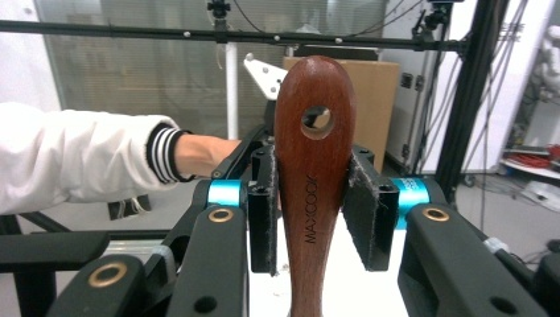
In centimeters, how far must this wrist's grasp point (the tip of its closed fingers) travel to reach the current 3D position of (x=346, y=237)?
44.9

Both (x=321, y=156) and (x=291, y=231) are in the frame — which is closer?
(x=321, y=156)

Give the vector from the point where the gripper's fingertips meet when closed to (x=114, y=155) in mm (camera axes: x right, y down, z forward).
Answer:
(-211, -9, 235)

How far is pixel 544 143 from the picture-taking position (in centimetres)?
230.1

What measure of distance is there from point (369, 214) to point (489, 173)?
2.873m

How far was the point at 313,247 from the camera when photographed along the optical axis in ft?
0.384

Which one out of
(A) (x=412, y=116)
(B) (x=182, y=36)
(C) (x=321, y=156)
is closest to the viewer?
(C) (x=321, y=156)

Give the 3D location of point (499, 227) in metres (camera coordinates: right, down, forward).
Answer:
(1.299, 0.417, 1.686)

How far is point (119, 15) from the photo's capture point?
2390 millimetres

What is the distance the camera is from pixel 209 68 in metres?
2.688

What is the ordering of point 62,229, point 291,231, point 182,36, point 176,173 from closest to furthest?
point 291,231 < point 176,173 < point 182,36 < point 62,229

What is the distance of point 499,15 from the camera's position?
1.105 m

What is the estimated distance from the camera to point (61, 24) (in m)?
0.994

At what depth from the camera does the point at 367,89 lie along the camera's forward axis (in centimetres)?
179.7

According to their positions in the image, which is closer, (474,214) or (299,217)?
(299,217)

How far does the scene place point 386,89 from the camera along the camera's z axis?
1.801 m

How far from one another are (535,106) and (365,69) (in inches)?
66.91

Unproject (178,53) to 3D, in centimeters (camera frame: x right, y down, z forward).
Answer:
(-92.6, -94.9, 260.6)

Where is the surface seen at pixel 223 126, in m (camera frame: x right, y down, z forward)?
(-0.571, -0.316, 2.893)

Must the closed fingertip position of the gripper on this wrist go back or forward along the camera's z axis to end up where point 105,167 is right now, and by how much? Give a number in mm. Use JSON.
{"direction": "forward", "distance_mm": 240}

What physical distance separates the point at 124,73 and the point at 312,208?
9.721ft

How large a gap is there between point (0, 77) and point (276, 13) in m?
2.341

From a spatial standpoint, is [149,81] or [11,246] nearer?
[11,246]

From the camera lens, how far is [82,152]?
1.139 ft

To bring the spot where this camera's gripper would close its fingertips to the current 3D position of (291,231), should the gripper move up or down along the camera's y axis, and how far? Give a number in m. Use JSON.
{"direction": "down", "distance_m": 0.023}

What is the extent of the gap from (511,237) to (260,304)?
1826 millimetres

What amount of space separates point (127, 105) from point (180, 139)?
2721mm
